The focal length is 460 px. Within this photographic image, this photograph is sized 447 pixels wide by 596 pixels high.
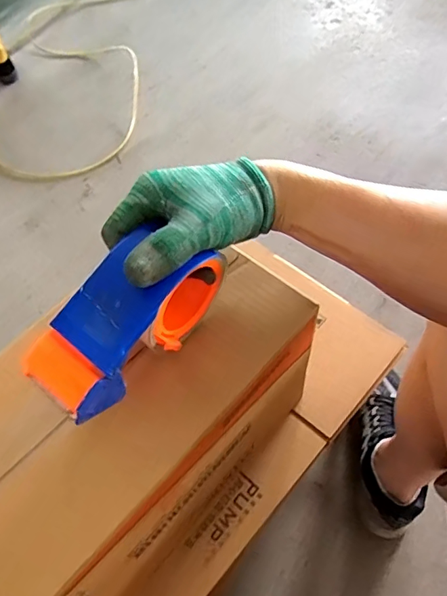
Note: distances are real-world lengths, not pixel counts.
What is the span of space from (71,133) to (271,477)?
43.73 inches

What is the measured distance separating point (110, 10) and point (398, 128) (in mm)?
1003

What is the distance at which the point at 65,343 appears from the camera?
0.308 m

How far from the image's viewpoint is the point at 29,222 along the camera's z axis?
1.143m

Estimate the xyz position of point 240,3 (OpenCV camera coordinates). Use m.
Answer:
(0.051, -0.875, 1.380)

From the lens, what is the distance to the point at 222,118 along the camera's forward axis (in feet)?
4.213

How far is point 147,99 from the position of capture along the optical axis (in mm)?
1331

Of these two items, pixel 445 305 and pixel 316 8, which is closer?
pixel 445 305

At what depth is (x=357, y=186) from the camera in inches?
13.45

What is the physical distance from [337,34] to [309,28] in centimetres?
8.8

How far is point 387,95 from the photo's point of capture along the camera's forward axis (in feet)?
4.412

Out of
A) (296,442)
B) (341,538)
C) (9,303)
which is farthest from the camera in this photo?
(9,303)

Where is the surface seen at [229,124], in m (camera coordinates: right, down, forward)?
(0.018, -0.477, 1.279)

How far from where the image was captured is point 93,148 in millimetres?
1305

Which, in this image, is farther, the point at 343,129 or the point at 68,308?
the point at 343,129

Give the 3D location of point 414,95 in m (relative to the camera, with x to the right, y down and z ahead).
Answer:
(0.559, -0.592, 1.356)

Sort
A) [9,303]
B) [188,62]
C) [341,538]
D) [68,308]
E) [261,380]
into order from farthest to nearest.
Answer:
[188,62] → [9,303] → [341,538] → [261,380] → [68,308]

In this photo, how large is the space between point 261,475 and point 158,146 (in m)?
0.946

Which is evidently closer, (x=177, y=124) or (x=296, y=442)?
(x=296, y=442)

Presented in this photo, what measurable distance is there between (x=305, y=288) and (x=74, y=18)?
1.555m

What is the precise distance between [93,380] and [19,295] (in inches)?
33.08

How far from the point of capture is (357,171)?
1244mm

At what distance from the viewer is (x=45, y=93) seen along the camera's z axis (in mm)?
1302
